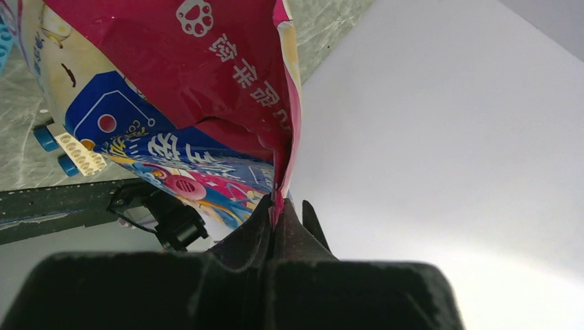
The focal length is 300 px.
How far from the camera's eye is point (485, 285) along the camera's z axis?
663mm

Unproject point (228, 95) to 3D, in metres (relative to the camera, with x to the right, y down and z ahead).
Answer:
(-0.034, -0.038, 0.159)

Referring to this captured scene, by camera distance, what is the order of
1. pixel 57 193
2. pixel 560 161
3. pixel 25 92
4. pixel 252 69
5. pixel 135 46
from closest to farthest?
pixel 252 69
pixel 135 46
pixel 25 92
pixel 57 193
pixel 560 161

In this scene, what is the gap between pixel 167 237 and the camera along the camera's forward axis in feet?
1.824

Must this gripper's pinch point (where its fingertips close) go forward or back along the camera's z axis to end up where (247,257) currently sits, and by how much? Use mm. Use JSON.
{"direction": "back", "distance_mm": 74}

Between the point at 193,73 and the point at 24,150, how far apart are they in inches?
12.65

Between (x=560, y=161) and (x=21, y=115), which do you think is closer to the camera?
(x=21, y=115)

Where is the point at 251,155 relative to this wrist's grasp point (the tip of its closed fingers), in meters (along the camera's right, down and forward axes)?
(-0.016, -0.024, 0.013)

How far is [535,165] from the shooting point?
0.612 meters

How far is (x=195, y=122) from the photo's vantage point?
174 millimetres

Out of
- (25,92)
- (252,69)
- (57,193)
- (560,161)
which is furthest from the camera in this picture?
(560,161)

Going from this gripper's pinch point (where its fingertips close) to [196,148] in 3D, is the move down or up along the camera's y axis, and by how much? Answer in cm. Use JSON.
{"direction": "up", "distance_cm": 2.8}

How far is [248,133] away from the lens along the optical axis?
0.160m

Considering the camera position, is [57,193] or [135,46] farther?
[57,193]

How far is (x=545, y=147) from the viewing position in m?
0.604

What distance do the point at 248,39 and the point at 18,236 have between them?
52.0 centimetres

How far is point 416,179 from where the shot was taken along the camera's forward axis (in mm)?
702

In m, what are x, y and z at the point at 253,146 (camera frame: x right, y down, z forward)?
(-0.020, -0.011, 0.160)

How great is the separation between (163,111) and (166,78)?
2.0cm

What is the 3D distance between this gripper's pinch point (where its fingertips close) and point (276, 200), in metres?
0.019

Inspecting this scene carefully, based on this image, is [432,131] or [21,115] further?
[432,131]

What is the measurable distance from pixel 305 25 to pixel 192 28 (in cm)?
44.9

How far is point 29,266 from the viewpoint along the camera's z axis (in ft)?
1.695

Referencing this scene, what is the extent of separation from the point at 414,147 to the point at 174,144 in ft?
2.080

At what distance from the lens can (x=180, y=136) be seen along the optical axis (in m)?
0.177

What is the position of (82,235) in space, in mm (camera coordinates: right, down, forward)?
(-398, 131, 562)

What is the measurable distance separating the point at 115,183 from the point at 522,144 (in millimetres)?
806
